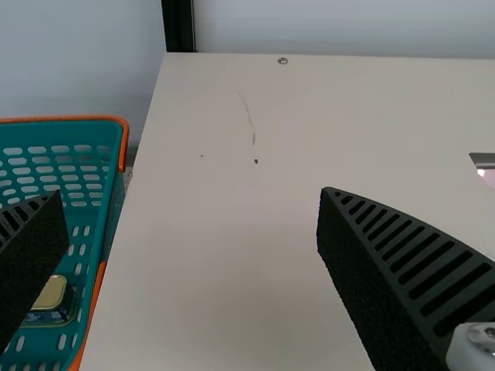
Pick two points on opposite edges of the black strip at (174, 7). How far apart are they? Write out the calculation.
Real span ~ 4.0 cm
Edges: (163, 8), (192, 6)
Span in pixels = sqrt((192 - 163)**2 + (8 - 6)**2) = 29 px
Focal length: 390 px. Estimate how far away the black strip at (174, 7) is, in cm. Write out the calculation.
Distance from the camera = focal length * real span / span in pixels = 390 * 4.0 / 29 = 53.8 cm
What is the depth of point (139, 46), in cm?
60.1
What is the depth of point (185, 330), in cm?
29.4
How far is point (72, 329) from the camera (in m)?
0.508
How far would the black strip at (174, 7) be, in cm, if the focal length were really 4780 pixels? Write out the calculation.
Distance from the camera = focal length * real span / span in pixels = 4780 * 4.0 / 29 = 659.3 cm
